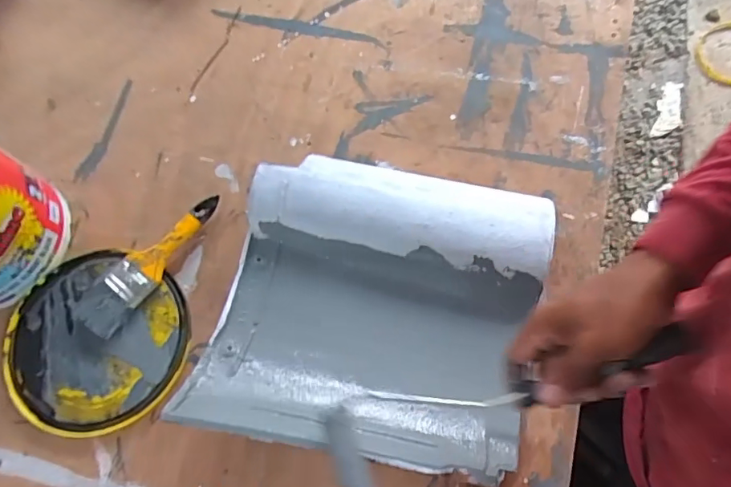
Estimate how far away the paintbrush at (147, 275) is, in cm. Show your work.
Edge pixels: (214, 195), (89, 332)
Physical span parallel to the image plane: about 20.4 cm
Span in the image = sqrt((214 - 89)^2 + (332 - 195)^2) = 185 px
Focal length: about 490 px
Distance from the camera = focal length * physical span / span in the image = 490 * 20.4 / 185 = 54.0 cm
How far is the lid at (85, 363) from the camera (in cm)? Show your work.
Edge pixels: (96, 251), (96, 438)
Physical span parallel to the image plane: about 20.3 cm
Span in the image = 438 - 251 = 187 px
Distance from the camera = focal length * physical span / span in the image = 490 * 20.3 / 187 = 53.2 cm
